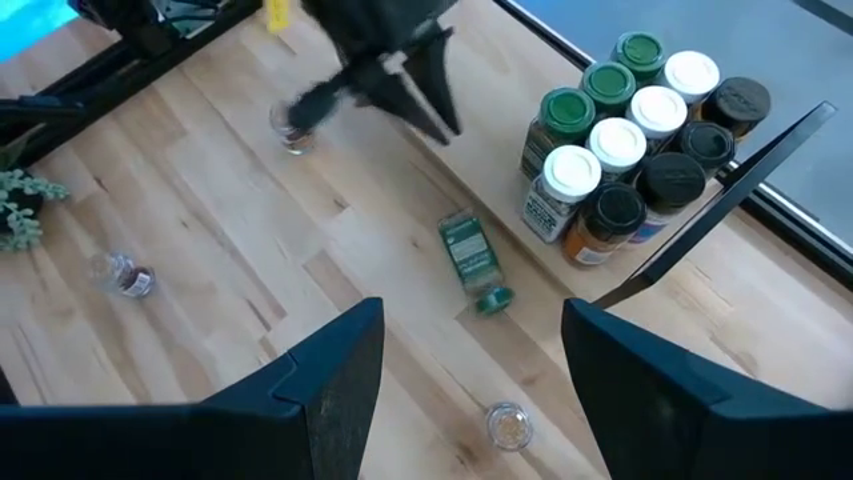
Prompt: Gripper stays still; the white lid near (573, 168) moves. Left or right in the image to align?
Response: left

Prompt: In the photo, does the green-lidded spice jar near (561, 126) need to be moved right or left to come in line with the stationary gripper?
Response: left

